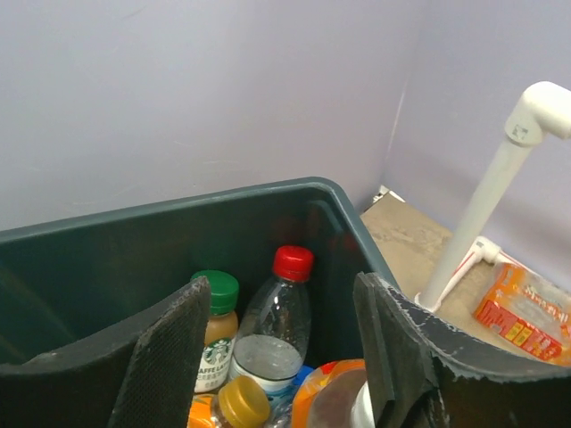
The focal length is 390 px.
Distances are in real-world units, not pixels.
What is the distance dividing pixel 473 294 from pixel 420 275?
0.288 ft

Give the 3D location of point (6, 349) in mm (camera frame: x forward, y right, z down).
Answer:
(278, -194, 94)

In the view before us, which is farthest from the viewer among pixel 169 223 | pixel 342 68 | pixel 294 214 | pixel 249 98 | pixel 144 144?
pixel 342 68

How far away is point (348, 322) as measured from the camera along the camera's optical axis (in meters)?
0.31

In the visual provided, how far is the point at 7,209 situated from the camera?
313 millimetres

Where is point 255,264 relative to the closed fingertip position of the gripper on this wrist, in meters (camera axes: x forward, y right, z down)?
(0.189, -0.027, 0.019)

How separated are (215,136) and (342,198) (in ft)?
0.62

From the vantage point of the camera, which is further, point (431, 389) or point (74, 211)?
point (74, 211)

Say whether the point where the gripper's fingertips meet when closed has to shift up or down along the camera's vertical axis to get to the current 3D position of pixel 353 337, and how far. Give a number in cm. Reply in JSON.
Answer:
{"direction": "down", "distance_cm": 7.6}

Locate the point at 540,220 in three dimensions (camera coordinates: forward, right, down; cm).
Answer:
(56.7, 39.3, 1.0)

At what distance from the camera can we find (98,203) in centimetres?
36.5

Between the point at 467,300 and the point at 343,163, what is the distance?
29.9 cm

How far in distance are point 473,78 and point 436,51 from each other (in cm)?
6.9

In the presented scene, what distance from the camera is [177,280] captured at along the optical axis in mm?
328

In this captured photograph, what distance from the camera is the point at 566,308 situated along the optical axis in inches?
20.57

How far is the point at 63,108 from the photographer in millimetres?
298

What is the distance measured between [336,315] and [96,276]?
0.19 metres

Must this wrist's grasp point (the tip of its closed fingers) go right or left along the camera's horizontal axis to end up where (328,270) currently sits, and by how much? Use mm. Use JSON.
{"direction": "right", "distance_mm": 34}

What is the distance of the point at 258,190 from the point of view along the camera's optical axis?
28.7 centimetres

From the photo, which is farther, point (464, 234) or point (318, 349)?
point (464, 234)

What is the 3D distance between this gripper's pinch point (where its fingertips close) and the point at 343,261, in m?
0.15

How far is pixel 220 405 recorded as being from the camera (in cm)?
29.4

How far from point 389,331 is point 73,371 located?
0.219 ft

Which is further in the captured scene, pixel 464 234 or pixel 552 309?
pixel 552 309

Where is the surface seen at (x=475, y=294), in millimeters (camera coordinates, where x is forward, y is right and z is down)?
(605, 308, 131)

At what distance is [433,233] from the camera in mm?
696

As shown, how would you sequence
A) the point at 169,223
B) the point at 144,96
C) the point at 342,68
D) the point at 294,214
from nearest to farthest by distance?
1. the point at 169,223
2. the point at 294,214
3. the point at 144,96
4. the point at 342,68
